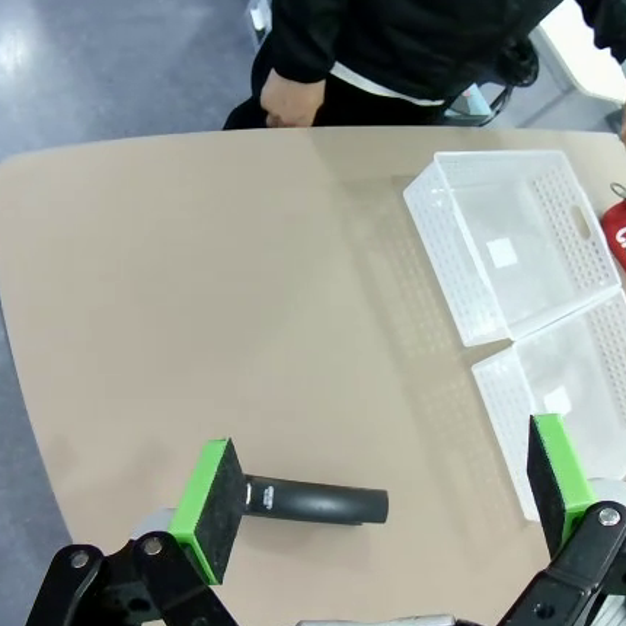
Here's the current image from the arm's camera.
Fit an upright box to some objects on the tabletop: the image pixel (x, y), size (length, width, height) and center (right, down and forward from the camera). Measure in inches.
- black cylinder: [275, 498]; [4.4, 1.2, 2.2]; [-0.2, 6.0, 15.9] in

